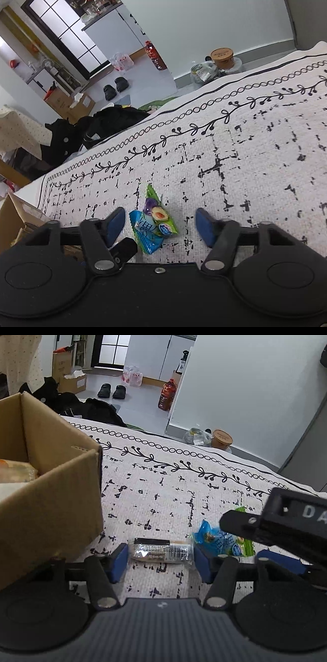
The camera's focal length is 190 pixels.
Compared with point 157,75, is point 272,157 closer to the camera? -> yes
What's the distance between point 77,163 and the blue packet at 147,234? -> 24.3 cm
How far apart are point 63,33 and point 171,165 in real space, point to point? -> 317.3 cm
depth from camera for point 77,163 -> 34.0 cm
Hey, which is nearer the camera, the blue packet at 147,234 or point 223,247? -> point 223,247
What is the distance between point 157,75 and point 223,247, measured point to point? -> 162.4 cm
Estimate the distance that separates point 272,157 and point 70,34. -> 320.4 cm
